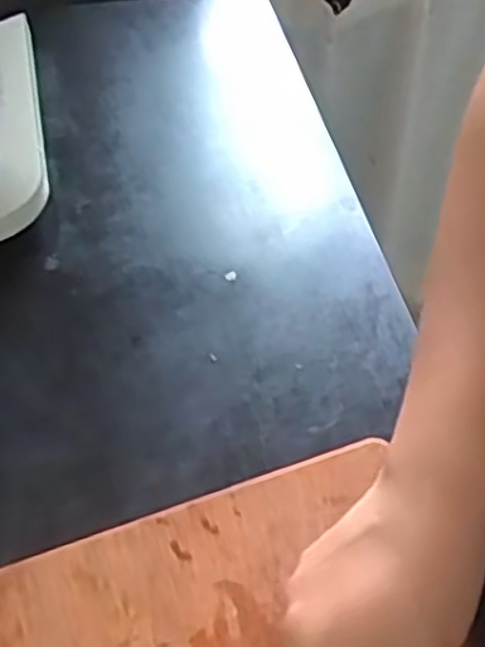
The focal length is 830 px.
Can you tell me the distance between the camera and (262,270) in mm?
598

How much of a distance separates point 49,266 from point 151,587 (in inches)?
10.25

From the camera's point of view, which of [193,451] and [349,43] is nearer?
[193,451]

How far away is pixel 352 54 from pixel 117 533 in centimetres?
74.6

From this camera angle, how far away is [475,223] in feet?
1.18

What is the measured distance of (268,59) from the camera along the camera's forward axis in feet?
2.46

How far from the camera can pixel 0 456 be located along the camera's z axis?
20.05 inches

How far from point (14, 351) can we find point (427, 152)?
2.676 ft

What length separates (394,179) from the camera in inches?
48.12

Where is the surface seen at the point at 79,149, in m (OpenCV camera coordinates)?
(-0.131, -0.142, 0.670)

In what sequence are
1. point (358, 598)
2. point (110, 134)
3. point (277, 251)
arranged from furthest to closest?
point (110, 134)
point (277, 251)
point (358, 598)

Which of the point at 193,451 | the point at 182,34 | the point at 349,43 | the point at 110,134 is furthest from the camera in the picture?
the point at 349,43

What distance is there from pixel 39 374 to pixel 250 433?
142mm

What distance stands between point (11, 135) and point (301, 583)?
1.286 ft

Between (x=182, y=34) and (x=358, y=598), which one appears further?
(x=182, y=34)

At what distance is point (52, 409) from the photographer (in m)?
0.53

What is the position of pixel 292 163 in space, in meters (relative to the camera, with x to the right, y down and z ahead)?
(0.042, -0.132, 0.672)

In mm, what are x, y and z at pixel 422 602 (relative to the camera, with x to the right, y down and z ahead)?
(69, 107, 321)

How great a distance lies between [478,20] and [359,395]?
72.0cm

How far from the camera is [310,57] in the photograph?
998 mm

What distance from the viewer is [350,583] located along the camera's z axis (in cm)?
32.7

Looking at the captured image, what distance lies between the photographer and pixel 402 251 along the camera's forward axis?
4.358 feet
